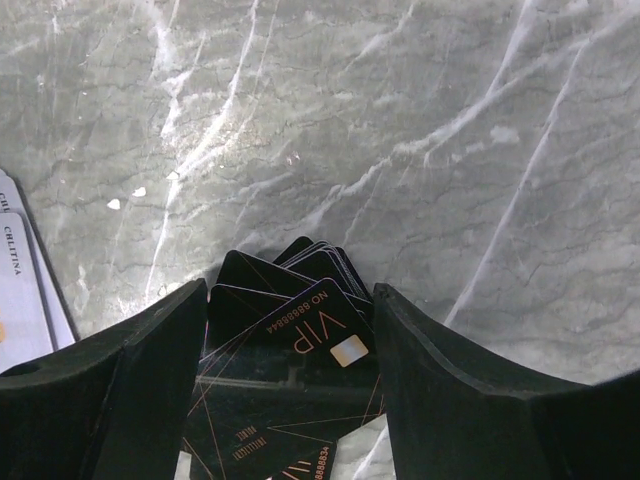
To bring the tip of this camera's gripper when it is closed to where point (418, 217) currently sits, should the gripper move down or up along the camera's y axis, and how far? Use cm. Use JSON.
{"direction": "up", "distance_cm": 2.5}

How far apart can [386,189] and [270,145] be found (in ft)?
0.134

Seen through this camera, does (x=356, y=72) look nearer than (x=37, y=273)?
Yes

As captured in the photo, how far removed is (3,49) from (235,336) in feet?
0.399

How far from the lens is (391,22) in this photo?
13.1 centimetres

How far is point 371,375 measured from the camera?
0.496 ft

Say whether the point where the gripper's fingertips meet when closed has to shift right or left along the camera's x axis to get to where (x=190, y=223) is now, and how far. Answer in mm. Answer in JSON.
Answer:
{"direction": "left", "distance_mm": 34}

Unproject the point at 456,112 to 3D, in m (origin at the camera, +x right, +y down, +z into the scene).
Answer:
(0.043, -0.040, 0.137)

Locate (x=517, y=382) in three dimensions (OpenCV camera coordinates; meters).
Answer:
(0.030, 0.022, 0.068)

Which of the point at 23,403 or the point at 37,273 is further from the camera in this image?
the point at 37,273

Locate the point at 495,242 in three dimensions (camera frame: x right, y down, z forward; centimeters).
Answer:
(5.9, 0.1, 14.7)

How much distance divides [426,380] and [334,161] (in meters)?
0.080

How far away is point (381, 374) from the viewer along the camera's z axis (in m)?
0.133

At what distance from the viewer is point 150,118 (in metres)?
0.141

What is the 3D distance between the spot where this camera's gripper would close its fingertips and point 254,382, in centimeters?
3.4

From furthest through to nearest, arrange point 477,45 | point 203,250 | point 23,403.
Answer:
point 203,250
point 477,45
point 23,403

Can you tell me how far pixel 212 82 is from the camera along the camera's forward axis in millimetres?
137

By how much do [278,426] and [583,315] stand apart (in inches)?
4.50

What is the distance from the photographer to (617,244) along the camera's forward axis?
14.6 cm

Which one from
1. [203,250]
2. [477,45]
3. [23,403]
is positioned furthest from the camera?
[203,250]

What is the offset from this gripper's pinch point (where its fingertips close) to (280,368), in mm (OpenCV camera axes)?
(-3, 26, 1)

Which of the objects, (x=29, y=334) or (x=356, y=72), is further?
(x=29, y=334)

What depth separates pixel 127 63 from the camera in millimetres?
137

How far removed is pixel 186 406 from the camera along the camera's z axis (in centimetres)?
12.4

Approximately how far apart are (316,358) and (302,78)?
0.092 m

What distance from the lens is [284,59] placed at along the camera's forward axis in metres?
0.135

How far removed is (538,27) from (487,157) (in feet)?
0.130
